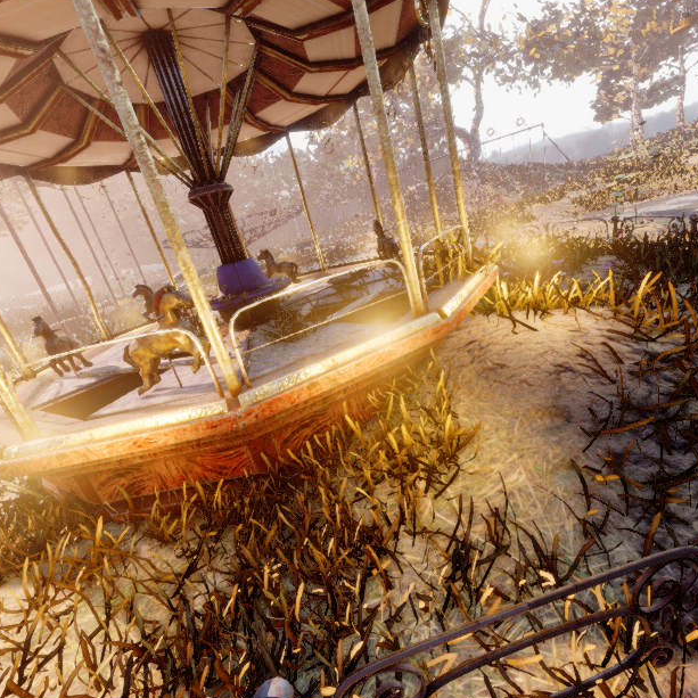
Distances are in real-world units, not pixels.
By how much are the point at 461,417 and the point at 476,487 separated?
691mm

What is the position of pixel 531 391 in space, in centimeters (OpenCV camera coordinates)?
(158, 37, 318)

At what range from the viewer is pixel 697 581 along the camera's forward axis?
1.88 metres

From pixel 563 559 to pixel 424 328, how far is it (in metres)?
1.96

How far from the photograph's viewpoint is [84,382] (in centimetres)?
523

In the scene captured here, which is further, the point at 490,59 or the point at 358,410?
the point at 490,59

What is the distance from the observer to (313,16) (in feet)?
14.1

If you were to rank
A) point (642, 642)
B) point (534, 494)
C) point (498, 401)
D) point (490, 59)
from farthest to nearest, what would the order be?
point (490, 59)
point (498, 401)
point (534, 494)
point (642, 642)

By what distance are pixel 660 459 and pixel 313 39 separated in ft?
19.6

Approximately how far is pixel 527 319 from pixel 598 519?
2319 millimetres

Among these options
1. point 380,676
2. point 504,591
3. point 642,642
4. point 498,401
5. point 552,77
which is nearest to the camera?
point 642,642

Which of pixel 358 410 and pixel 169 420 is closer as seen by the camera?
pixel 169 420

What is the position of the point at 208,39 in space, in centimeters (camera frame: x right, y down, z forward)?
(-203, -449, 527)

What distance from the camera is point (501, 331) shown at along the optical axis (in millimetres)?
3964

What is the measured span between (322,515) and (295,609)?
1078mm

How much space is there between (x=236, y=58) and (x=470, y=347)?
19.2ft

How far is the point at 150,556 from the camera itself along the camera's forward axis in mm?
3159

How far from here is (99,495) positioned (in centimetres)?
354

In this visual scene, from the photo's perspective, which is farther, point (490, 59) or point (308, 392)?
point (490, 59)

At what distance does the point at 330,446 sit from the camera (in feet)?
10.8

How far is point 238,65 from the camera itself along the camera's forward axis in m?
5.95

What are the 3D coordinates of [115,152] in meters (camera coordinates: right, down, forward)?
(-4.45, -3.75, 6.91)

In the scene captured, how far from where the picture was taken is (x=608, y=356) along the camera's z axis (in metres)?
3.15
